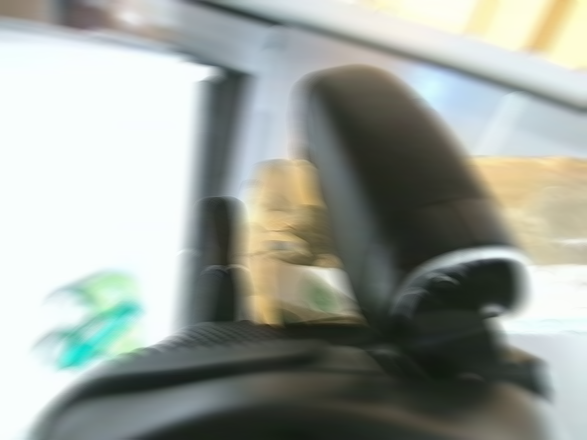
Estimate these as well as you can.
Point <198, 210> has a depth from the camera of 53.8 cm.
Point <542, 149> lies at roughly 26.7 cm from the camera.
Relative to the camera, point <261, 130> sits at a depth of 38.0 cm.
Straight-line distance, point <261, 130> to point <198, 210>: 23.5 cm.
